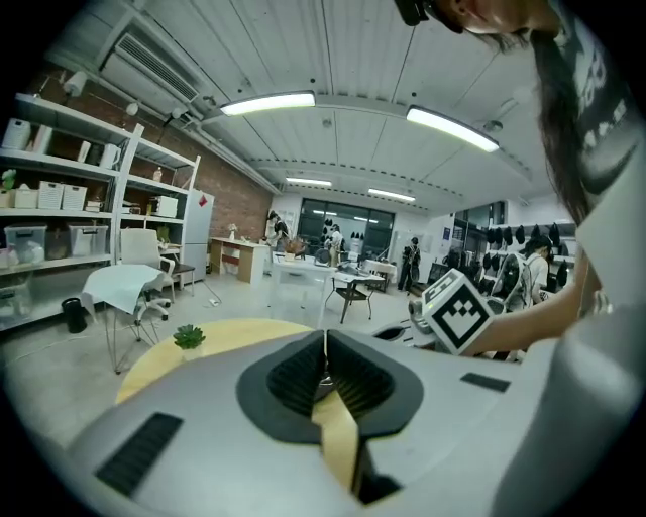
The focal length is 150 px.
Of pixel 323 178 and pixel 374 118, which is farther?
pixel 323 178

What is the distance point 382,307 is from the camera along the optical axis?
2681 millimetres

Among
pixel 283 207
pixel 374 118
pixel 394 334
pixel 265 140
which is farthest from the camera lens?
pixel 283 207

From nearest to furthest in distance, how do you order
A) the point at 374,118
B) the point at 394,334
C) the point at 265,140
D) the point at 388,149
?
the point at 394,334, the point at 374,118, the point at 388,149, the point at 265,140

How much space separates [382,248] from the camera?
4.138 m

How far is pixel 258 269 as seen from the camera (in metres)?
2.890

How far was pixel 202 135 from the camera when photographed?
1.671 metres

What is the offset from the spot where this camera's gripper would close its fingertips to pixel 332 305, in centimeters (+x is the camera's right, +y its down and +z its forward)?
(13.2, 76.1, 234.6)

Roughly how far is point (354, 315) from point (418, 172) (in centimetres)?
309.8

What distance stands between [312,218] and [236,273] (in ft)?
8.086

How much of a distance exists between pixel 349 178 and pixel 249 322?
4.108m

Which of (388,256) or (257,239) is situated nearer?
(388,256)

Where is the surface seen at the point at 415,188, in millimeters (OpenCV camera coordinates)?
(2130, -1597, 3078)

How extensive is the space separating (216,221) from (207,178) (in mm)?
964

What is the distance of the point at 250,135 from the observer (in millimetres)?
2349

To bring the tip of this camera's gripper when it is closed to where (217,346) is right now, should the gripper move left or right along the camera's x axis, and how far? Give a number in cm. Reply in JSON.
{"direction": "left", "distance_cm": 29.5}

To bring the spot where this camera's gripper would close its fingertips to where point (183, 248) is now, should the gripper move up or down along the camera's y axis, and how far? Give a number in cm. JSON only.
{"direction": "up", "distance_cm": 16.1}

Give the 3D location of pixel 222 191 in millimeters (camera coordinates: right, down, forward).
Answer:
(-2296, -1476, 2918)

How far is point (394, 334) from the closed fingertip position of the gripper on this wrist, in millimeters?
150

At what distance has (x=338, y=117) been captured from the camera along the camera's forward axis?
68.36 inches

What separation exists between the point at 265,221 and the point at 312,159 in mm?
2797

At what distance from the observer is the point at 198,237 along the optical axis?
2027 millimetres

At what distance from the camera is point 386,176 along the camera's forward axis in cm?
311.1

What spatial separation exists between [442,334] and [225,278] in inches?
128.89

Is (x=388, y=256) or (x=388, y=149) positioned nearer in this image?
(x=388, y=149)

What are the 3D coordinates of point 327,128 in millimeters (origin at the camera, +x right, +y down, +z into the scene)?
(54, -2059, 2026)

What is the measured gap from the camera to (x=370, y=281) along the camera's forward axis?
193.3 centimetres
